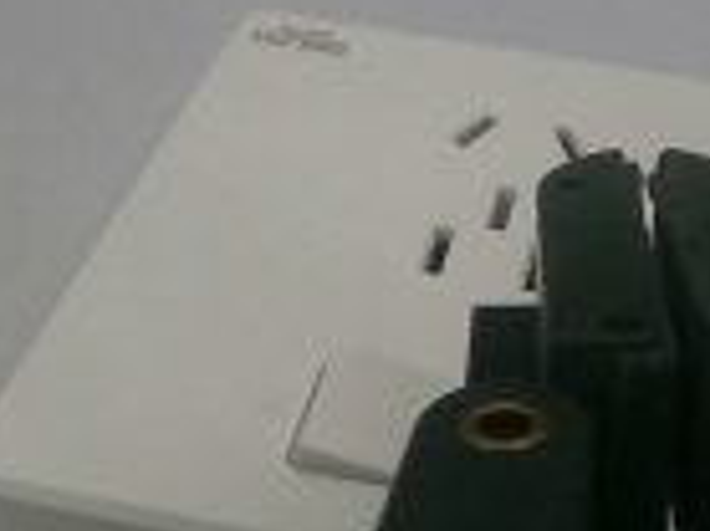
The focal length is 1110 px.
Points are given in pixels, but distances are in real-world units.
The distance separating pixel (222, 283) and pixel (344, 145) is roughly three centimetres.
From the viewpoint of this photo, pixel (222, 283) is fourteen centimetres away.
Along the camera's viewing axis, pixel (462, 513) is six centimetres out.
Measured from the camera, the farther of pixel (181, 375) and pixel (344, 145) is pixel (344, 145).
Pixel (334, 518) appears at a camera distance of twelve centimetres.
